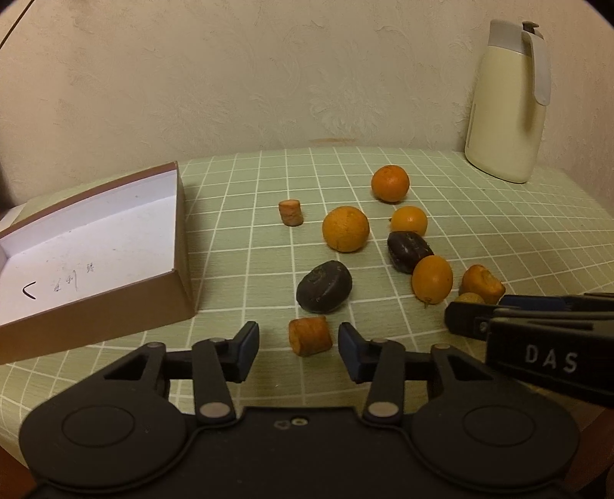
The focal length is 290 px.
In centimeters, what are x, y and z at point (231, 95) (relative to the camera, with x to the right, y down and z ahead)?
(-11.1, -26.1, 39.1)

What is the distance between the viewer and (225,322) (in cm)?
19.1

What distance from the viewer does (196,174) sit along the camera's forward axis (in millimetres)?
377

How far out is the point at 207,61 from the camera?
34.8 cm

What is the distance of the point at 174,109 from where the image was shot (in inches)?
15.36

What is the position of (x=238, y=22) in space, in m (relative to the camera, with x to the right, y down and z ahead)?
(-0.094, -0.357, 0.310)

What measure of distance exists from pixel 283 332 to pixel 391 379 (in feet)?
0.386

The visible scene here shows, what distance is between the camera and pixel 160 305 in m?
0.174

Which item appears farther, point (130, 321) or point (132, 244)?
point (132, 244)

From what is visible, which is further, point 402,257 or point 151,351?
point 402,257

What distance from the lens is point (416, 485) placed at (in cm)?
3.7

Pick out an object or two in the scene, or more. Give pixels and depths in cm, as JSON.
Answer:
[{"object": "small orange chunk", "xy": [310, 336], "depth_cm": 16.1}, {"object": "cream thermos jug", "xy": [506, 103], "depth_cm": 29.2}]

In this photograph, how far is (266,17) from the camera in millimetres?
309

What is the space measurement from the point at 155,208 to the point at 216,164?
0.409 feet

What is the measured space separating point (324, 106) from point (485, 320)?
409 mm

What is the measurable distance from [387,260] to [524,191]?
12.58 inches

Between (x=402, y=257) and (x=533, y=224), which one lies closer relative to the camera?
(x=402, y=257)

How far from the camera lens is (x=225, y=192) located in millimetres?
336
